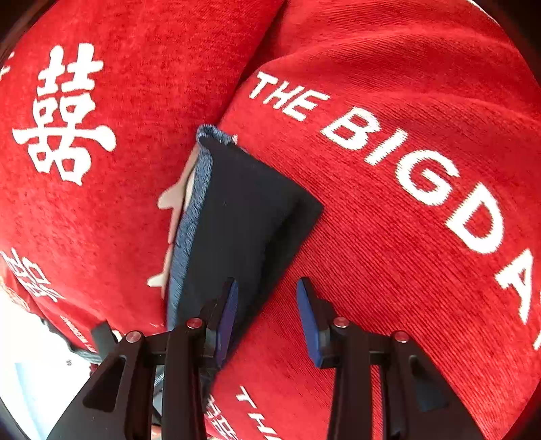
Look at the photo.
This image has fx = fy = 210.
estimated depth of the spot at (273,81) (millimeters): 157
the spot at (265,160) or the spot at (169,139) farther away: spot at (169,139)
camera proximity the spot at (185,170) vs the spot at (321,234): spot at (321,234)
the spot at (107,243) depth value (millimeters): 262
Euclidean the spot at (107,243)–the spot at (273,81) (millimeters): 321
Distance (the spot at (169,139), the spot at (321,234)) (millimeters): 202
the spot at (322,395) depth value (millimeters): 105
